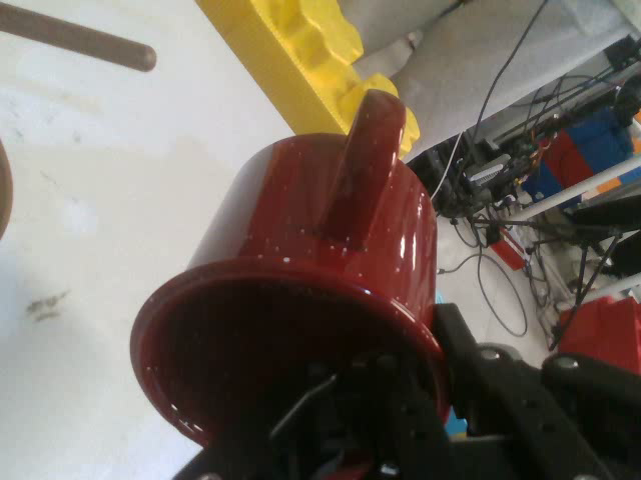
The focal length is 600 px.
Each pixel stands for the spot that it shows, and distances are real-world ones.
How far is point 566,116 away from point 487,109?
0.972m

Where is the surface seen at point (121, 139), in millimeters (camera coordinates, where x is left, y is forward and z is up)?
(135, 411, 68)

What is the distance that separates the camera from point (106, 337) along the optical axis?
34.3 cm

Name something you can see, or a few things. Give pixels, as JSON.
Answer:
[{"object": "mug", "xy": [301, 300]}]

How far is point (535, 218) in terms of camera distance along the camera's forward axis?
2.689 m

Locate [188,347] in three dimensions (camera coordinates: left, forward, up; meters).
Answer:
(0.042, 0.190, -0.034)

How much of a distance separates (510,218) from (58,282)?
7.172 feet

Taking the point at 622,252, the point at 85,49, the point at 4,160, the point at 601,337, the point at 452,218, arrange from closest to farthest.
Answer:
the point at 85,49
the point at 4,160
the point at 452,218
the point at 601,337
the point at 622,252

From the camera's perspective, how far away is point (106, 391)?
330mm

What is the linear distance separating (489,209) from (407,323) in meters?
2.122

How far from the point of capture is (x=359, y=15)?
978 millimetres

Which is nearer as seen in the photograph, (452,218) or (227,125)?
(227,125)

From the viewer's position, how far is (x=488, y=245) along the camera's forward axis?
2183mm

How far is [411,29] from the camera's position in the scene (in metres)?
1.001

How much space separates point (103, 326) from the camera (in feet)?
1.130

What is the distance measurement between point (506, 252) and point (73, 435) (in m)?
2.114

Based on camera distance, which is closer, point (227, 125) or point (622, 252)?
point (227, 125)

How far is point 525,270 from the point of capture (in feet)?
7.821
